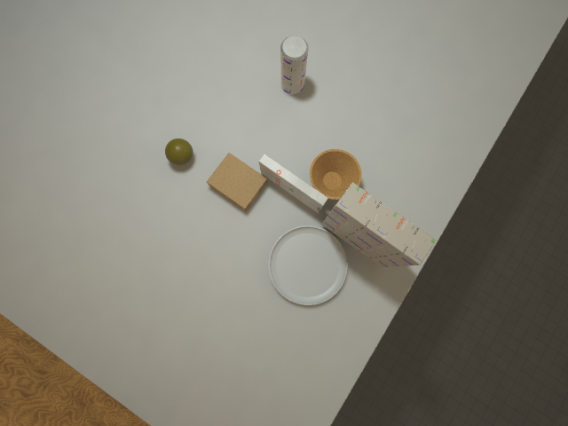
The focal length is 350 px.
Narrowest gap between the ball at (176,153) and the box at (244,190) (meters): 0.057
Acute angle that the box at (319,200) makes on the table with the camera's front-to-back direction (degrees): 55
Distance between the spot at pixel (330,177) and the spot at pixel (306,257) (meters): 0.178
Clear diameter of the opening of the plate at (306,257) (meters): 0.154
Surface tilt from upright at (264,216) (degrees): 90
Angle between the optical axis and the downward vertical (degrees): 10
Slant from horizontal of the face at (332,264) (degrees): 0
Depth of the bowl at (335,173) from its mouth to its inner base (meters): 0.051
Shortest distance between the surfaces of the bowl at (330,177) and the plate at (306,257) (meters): 0.067
